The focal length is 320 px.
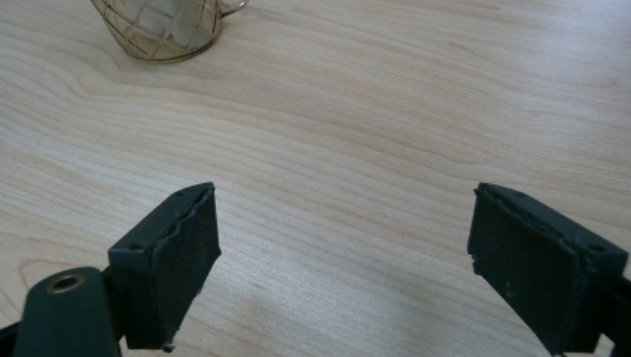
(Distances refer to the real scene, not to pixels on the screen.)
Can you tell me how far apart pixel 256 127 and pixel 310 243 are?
0.073 m

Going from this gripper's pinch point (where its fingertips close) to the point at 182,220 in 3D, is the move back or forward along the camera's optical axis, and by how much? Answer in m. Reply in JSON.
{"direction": "back", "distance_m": 0.038}

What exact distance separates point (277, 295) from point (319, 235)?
0.099 ft

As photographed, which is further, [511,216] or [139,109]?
[139,109]

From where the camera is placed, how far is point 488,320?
12.1 centimetres

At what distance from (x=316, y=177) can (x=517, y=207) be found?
94 mm

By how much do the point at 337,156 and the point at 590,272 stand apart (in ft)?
0.381

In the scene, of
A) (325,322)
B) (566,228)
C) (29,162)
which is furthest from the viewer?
(29,162)

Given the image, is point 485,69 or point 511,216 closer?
point 511,216

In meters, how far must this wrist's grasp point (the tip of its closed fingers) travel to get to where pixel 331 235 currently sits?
0.034

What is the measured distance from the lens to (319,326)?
0.396ft

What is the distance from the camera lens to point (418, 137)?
0.560 ft

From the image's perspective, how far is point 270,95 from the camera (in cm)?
19.0

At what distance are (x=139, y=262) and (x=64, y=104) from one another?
0.181 metres

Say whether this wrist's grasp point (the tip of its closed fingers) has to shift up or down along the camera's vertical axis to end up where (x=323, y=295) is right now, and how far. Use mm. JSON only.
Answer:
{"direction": "down", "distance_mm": 39}

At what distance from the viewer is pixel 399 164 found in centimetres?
16.1

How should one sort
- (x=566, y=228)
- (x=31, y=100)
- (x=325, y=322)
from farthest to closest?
(x=31, y=100)
(x=325, y=322)
(x=566, y=228)

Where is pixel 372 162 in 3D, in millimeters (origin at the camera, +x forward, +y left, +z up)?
(162, -29, 8)

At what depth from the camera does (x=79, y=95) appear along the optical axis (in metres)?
0.193

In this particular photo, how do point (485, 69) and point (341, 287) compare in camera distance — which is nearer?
point (341, 287)

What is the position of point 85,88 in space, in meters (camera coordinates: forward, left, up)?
(0.197, 0.140, 0.055)

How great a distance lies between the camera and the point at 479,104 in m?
0.184

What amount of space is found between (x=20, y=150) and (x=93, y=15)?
0.132 metres

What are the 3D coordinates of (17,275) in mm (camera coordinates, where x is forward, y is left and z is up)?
(133, 123, -40)

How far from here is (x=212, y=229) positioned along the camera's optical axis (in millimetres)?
92

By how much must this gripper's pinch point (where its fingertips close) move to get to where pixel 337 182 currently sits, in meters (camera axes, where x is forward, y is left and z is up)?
(0.044, -0.002, 0.005)

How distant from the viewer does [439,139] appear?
0.170 metres
